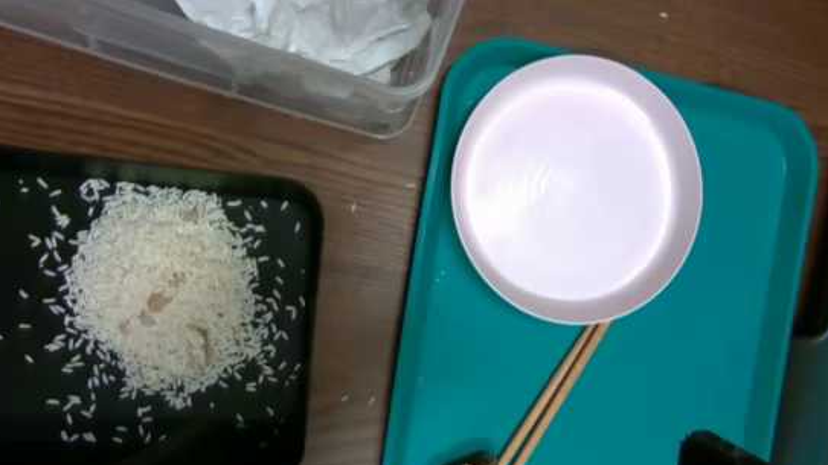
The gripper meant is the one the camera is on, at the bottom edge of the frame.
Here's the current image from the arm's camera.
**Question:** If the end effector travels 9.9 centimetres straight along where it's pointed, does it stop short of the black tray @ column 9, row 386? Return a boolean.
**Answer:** True

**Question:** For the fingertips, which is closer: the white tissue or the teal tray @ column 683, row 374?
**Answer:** The white tissue

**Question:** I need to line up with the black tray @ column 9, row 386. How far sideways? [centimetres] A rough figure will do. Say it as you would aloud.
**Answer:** Twenty-seven centimetres to the left

